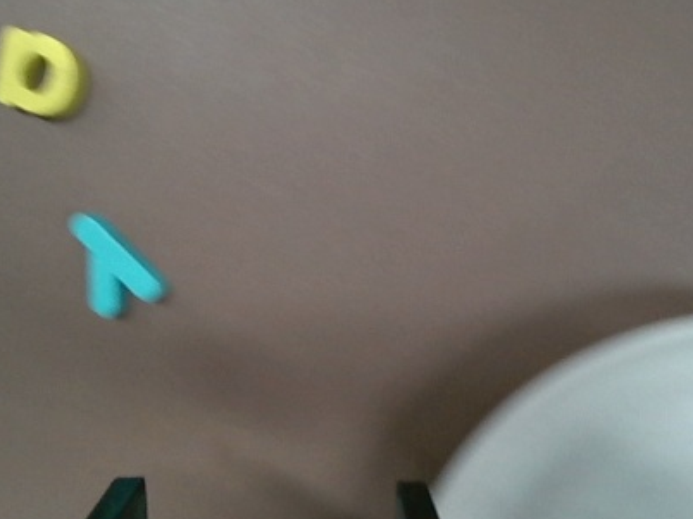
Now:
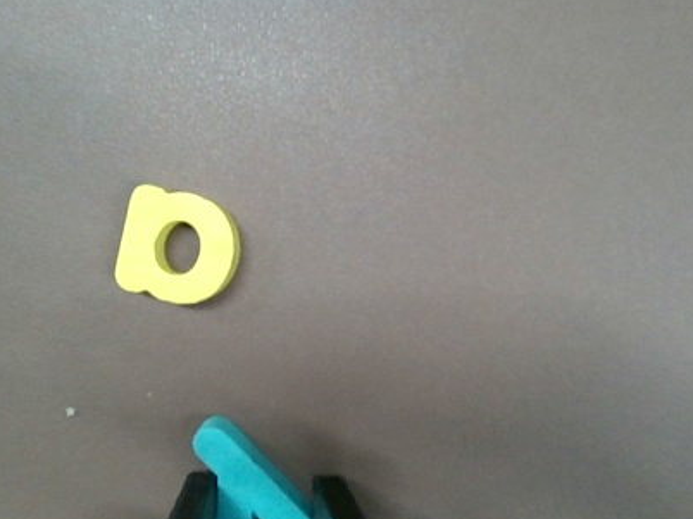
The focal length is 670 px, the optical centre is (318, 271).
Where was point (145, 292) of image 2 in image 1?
[17, 108]
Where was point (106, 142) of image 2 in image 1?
out of view
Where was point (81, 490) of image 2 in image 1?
out of view
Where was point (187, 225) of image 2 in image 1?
[41, 56]
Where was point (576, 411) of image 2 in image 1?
[315, 198]
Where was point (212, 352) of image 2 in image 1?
[63, 153]
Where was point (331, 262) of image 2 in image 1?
[145, 88]
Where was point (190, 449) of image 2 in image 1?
[48, 223]
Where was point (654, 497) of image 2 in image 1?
[369, 263]
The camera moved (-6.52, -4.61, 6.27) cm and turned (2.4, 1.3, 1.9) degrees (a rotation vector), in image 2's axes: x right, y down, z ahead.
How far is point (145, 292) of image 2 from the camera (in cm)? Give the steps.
Same point in image 1: (17, 108)
Lens distortion: small
With the camera's turn undone = (17, 108) rotated by (-2.4, -1.3, -1.9) degrees = (-3, 146)
Disparity in x = -3 - 145 = -148 px
Pixels from centre = -3 - 318 = -321 px
Depth = (focal length * move right - pixels from centre * move ahead) / disparity = (670 * (-6.52) - (-321) * 6.27) / (-148) = (-4368.4 - (-2012.67)) / (-148) = -2355.73 / (-148) = 15.9 cm
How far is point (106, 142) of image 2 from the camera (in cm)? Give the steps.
Same point in image 1: out of view, so can't triangulate
Depth ≈ 15.4 cm
